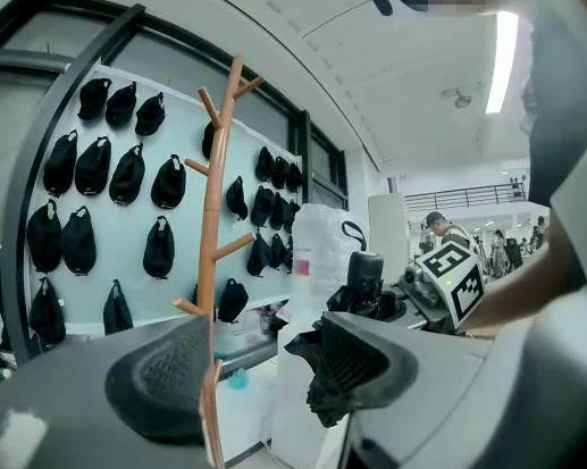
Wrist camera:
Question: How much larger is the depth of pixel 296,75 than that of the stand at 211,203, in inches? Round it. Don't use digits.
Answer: Thirty-four inches.

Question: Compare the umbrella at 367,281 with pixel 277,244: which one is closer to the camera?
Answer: The umbrella at 367,281.

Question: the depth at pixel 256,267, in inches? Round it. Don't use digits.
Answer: Forty-one inches.

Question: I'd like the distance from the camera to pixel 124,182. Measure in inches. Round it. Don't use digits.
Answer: Nineteen inches.

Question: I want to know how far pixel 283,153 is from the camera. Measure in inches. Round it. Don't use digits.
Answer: Fifty-four inches.

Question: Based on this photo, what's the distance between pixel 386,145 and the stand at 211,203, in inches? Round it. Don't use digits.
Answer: One hundred twenty-seven inches.

